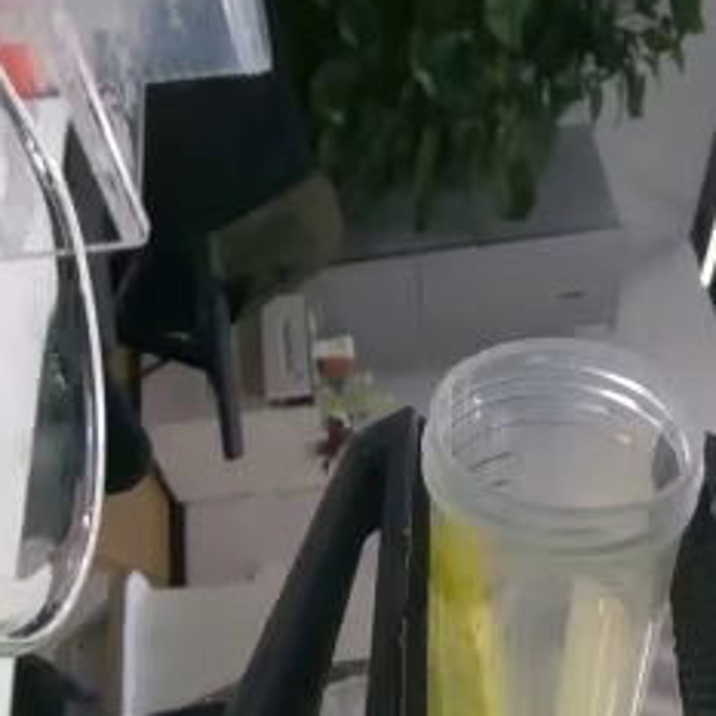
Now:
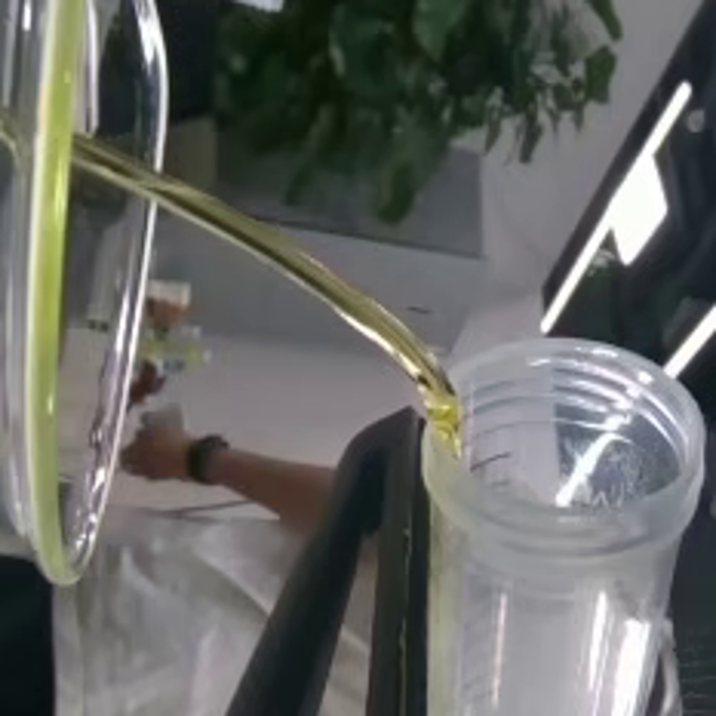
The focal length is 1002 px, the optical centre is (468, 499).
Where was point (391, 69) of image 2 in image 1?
[479, 72]
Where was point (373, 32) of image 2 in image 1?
[451, 43]
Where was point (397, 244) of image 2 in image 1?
[532, 237]
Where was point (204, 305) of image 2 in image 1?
[366, 353]
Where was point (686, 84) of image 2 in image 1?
out of view
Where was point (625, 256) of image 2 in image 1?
out of view
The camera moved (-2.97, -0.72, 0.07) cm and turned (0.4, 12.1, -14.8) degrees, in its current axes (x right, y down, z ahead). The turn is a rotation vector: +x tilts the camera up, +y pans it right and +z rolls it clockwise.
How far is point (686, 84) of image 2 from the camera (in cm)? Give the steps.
Same point in image 1: out of view, so can't triangulate
Estimated depth: about 421.2 cm
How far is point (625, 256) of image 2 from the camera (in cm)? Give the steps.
Same point in image 1: out of view, so can't triangulate
Estimated depth: about 523.7 cm
